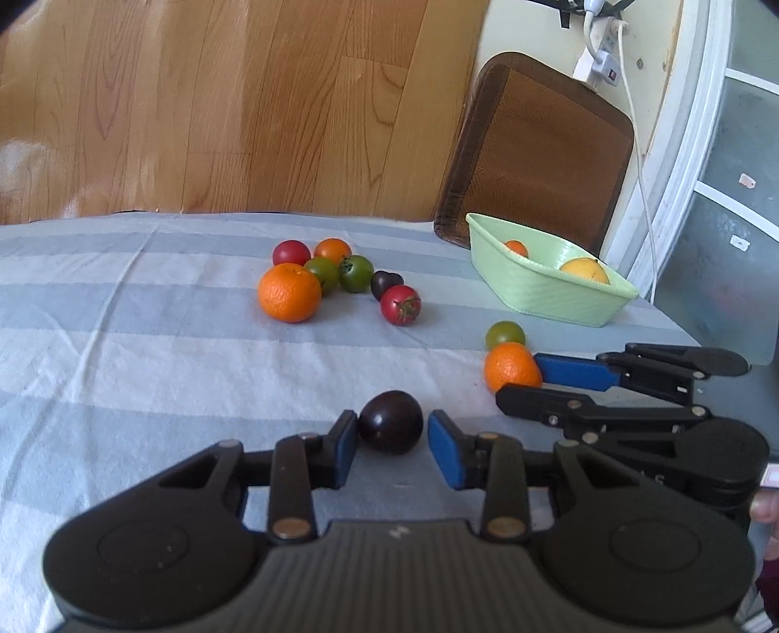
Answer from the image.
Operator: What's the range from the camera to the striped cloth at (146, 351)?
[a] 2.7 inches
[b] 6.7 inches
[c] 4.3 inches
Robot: [b]
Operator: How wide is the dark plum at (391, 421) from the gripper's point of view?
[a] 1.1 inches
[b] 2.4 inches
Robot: [a]
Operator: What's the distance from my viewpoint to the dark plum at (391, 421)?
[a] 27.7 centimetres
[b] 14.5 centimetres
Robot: [b]
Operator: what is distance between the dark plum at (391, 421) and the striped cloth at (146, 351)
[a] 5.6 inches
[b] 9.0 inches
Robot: [a]
